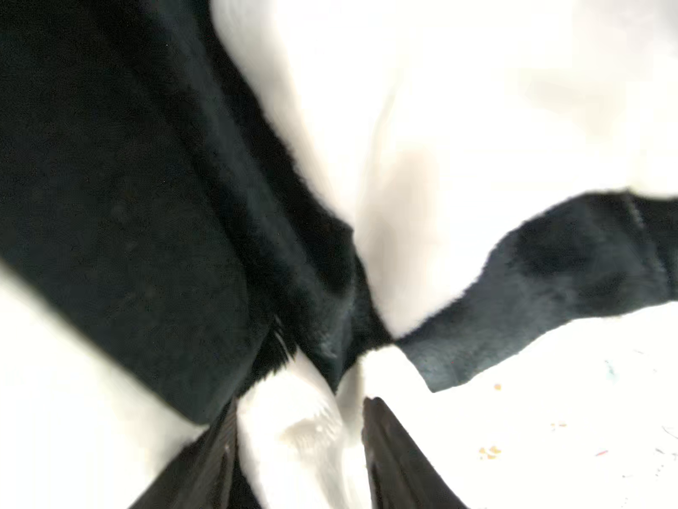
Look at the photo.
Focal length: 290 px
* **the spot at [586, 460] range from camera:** 23cm
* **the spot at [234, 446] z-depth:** 9cm
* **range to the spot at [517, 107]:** 9cm
